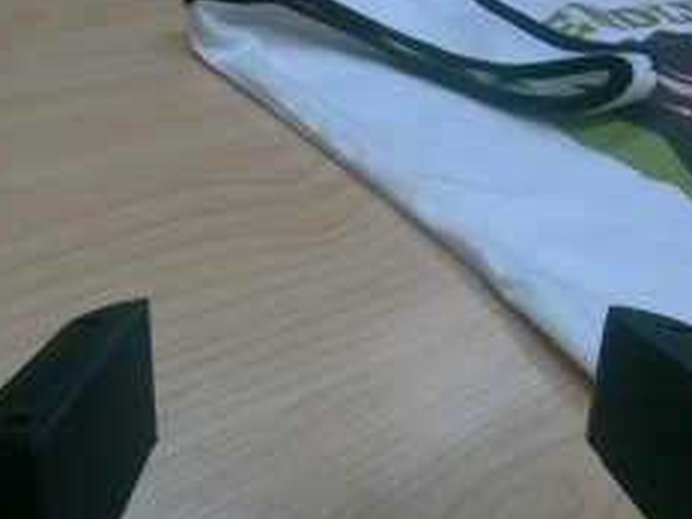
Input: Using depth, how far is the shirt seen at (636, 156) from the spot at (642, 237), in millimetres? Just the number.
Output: 47
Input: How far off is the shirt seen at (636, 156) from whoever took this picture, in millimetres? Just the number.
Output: 233
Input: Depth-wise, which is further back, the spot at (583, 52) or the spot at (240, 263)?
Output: spot at (583, 52)
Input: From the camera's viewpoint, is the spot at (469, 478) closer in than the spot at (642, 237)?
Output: yep
